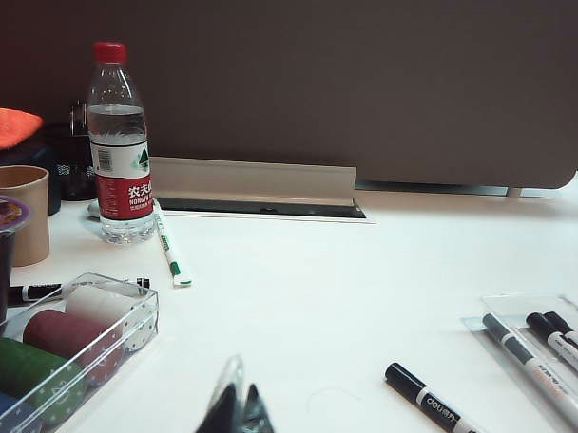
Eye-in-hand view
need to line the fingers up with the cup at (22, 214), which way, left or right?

Left

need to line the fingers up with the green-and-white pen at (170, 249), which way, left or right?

Left

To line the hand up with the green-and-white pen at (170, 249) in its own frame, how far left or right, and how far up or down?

Left 127 mm and down 191 mm

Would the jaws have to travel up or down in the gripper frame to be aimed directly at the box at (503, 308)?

Down

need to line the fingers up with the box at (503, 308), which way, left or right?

Right

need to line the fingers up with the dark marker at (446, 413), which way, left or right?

Right

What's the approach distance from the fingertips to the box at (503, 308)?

300 mm

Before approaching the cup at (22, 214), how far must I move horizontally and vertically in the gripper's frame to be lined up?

Left 188 mm and down 69 mm

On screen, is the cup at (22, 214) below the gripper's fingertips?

No

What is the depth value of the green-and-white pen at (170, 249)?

514 mm

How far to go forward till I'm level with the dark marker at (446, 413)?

140 mm

